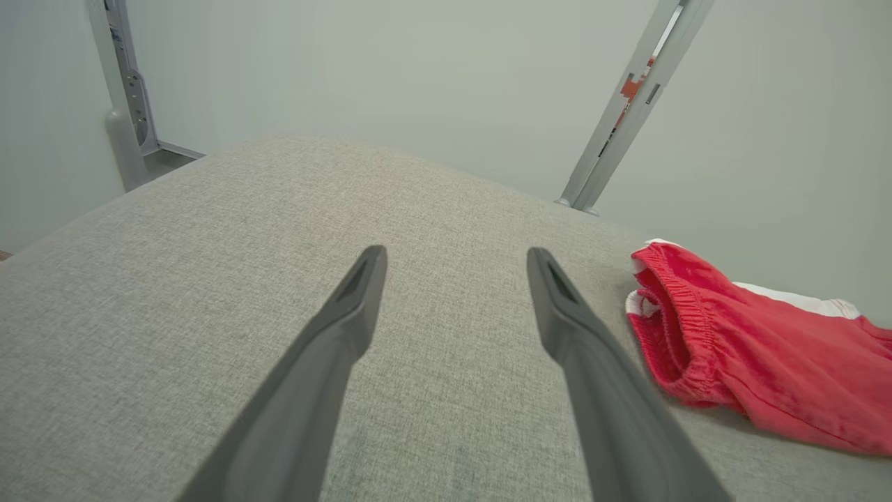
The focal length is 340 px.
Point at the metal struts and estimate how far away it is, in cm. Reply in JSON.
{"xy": [631, 104], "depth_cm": 60.7}
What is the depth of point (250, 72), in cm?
68.5
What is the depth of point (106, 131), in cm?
53.8
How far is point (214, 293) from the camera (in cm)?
19.4
